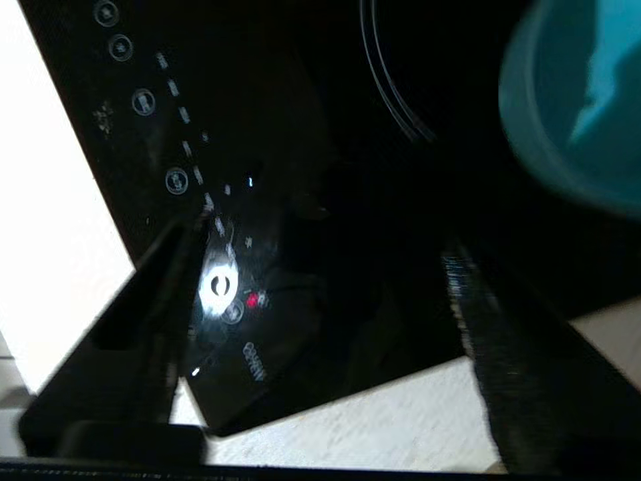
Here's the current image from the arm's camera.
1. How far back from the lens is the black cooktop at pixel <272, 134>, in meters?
0.23
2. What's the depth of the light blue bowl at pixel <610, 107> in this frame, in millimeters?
217
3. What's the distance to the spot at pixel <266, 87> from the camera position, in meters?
0.22
